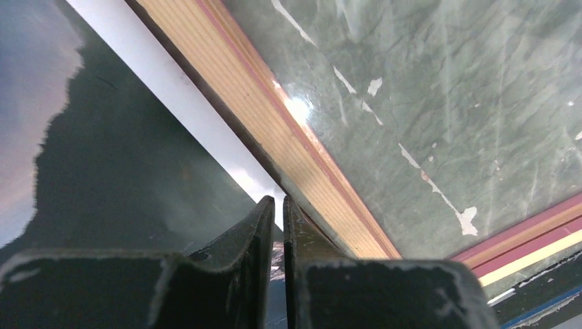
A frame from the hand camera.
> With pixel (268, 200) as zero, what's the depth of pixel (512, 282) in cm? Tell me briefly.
The gap is 13 centimeters.
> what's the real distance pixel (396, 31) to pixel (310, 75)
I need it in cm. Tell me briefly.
Looks like 4 centimeters.
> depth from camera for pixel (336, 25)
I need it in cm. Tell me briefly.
Pixel (336, 25) sits about 12 centimeters away.
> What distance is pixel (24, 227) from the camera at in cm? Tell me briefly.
Maybe 15 centimeters.
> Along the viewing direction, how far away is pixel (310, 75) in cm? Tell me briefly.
13 centimeters.
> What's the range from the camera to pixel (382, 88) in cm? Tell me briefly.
Pixel (382, 88) sits about 14 centimeters away.
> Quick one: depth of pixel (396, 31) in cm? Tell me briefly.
13 centimeters or so.
